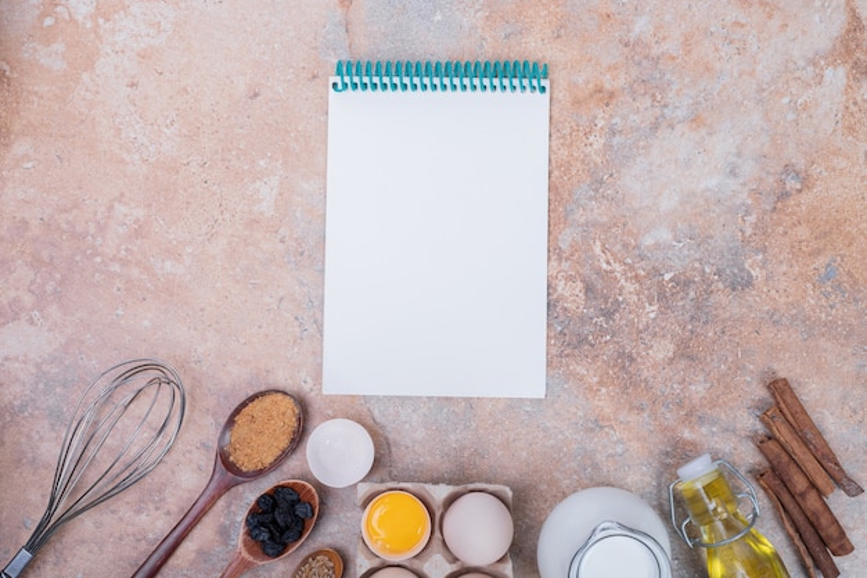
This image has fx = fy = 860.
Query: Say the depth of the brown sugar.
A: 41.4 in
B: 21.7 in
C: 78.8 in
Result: B: 21.7 in
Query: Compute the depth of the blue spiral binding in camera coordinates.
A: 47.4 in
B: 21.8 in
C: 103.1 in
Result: B: 21.8 in
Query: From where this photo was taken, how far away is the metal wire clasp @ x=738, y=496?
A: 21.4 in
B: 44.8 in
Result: A: 21.4 in
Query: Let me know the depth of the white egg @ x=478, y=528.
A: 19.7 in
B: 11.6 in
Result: A: 19.7 in
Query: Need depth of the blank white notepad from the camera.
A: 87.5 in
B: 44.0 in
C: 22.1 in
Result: C: 22.1 in
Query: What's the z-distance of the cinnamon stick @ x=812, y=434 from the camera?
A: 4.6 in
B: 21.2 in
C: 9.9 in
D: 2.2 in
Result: B: 21.2 in
